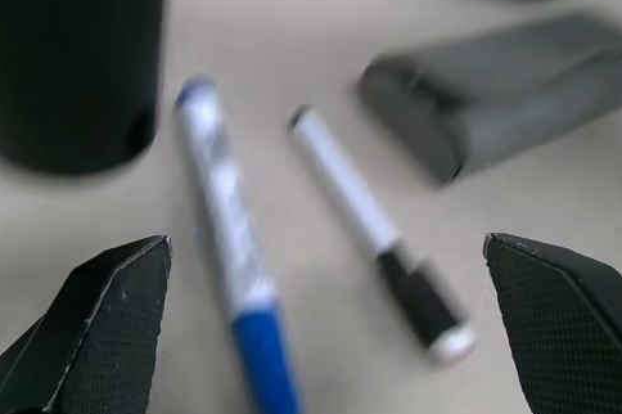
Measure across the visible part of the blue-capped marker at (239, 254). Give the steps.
Actual span ~ 1.2 cm
Edge pixels: (218, 260), (259, 249)
Apparent span = sqrt((259 - 218)**2 + (260 - 249)**2) = 42 px
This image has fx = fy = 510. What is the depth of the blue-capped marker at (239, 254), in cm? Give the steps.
Depth = focal length * actual span / apparent span = 510 * 1.2 / 42 = 14.6 cm
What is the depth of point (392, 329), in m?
0.150
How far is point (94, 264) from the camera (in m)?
0.080
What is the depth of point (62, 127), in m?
0.145
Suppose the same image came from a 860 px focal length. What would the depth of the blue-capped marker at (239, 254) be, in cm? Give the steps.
Depth = focal length * actual span / apparent span = 860 * 1.2 / 42 = 24.6 cm
